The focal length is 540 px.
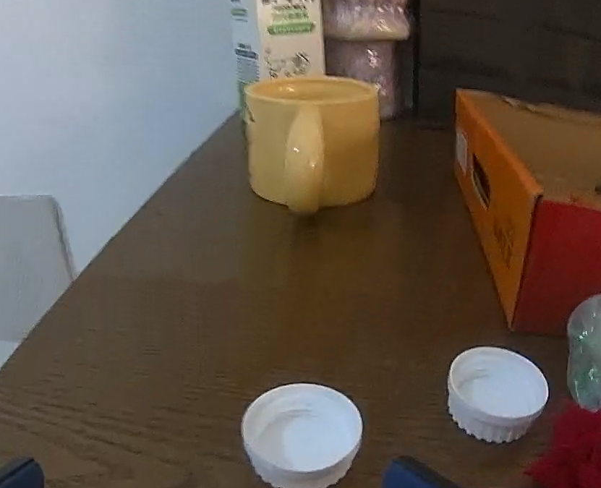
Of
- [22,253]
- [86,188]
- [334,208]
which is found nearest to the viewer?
[334,208]

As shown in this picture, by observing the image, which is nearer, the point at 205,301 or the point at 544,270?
the point at 544,270

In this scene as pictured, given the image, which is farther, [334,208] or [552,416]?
[334,208]

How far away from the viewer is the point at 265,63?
20.30 inches

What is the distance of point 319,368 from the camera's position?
0.757 feet

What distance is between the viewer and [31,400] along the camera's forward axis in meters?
0.208

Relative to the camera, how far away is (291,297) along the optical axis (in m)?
0.280

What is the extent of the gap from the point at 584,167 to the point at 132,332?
391 millimetres

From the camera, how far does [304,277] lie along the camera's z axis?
0.298 meters

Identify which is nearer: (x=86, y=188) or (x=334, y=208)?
(x=334, y=208)

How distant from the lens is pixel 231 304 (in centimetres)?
27.4

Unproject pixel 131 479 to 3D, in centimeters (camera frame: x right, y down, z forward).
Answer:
(-6.0, 8.4, 17.4)

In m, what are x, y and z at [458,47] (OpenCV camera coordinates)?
(0.175, -0.216, 0.545)

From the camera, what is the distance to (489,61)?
544mm

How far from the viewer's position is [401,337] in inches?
9.89

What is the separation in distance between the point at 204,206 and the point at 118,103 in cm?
45.6

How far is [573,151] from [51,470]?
445mm

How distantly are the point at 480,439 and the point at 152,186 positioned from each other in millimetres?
705

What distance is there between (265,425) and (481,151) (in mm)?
234

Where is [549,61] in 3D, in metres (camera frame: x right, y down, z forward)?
(0.278, -0.207, 0.528)

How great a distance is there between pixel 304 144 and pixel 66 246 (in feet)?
2.319

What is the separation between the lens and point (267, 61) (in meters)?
0.517

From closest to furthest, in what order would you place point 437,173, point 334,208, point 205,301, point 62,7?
point 205,301 < point 334,208 < point 437,173 < point 62,7
